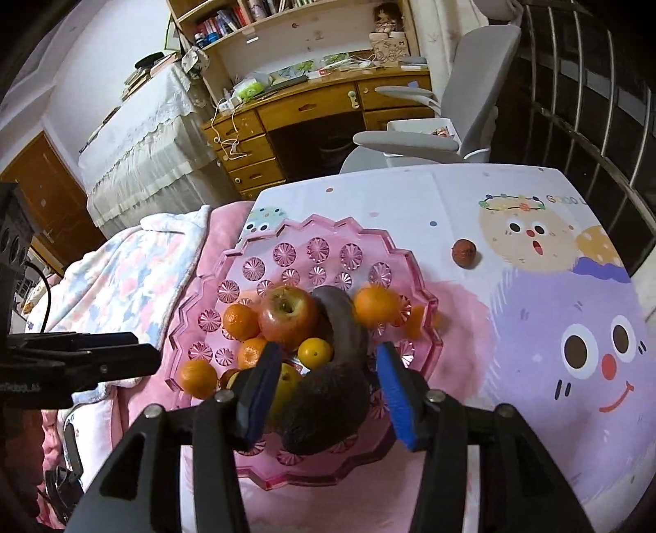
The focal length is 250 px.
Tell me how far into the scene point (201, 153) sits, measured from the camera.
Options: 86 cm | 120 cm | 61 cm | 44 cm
120 cm
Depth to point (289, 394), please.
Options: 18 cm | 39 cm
18 cm
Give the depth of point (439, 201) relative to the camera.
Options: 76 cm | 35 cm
35 cm
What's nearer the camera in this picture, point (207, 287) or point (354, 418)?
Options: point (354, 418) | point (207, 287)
point (354, 418)
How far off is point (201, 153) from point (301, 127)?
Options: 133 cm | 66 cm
66 cm
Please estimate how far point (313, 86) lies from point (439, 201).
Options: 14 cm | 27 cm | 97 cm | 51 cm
97 cm
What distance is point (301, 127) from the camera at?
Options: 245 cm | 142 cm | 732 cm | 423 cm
142 cm
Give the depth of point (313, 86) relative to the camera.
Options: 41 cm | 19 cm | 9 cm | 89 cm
89 cm
